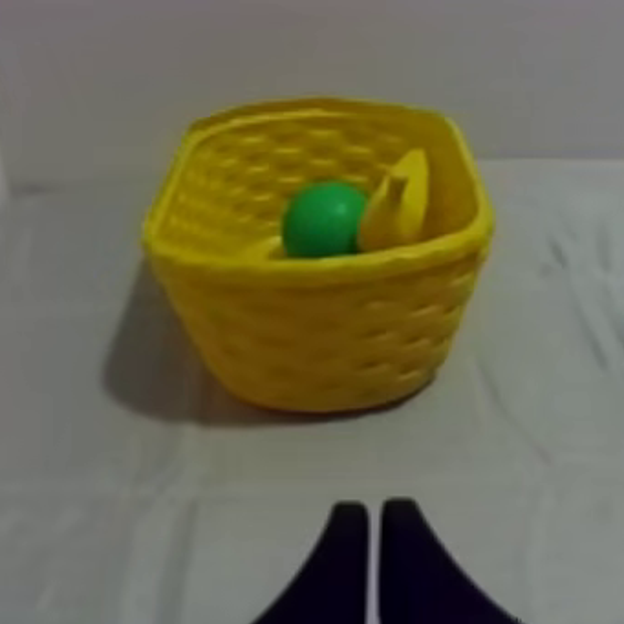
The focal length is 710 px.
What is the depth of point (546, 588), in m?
0.31
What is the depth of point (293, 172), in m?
0.54
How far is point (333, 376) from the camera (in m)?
0.39
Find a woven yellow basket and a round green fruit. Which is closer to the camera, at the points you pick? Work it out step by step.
Woven yellow basket: pixel (319, 312), depth ≈ 35.3 cm
Round green fruit: pixel (328, 220), depth ≈ 46.9 cm
Comparison: 35.3 < 46.9
Closer: woven yellow basket
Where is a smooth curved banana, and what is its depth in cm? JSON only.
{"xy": [398, 198], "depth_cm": 44.5}
